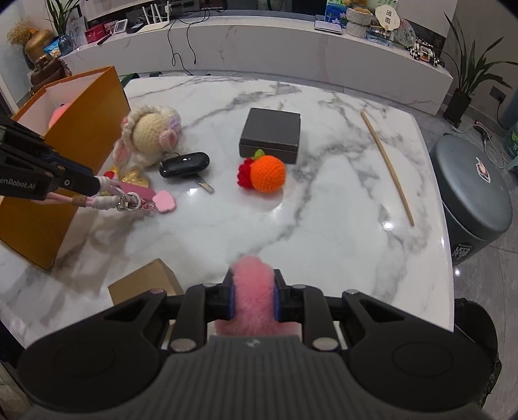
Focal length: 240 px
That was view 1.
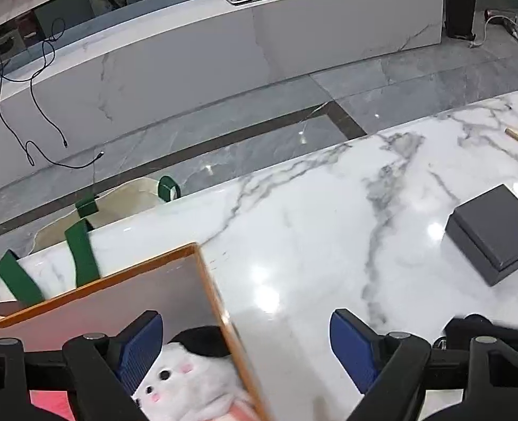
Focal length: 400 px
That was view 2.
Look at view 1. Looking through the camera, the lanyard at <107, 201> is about 212 millimeters away.
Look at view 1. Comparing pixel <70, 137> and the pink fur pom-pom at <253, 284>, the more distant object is pixel <70, 137>.
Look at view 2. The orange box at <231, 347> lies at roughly 190 millimeters from the camera.
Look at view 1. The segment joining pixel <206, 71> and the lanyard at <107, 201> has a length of 1346 millimeters.
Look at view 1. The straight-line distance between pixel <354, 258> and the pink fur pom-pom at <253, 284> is 172 millimeters.
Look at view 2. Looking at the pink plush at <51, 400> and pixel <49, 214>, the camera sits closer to the pink plush at <51, 400>.
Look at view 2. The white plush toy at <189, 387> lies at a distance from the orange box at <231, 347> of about 59 millimeters.
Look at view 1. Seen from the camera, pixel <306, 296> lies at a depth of 90 millimeters.
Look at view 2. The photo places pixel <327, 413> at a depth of 263 millimeters.
